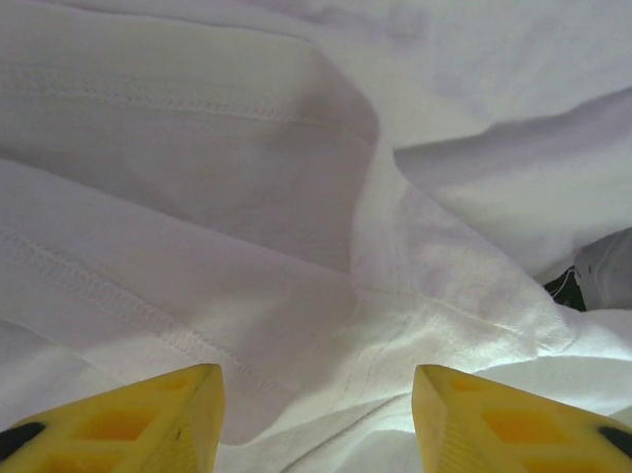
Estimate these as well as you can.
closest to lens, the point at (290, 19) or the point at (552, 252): The point at (290, 19).
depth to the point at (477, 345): 0.121 m.
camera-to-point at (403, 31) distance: 0.137 m.
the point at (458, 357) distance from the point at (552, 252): 0.084 m.
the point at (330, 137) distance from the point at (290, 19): 0.037 m.
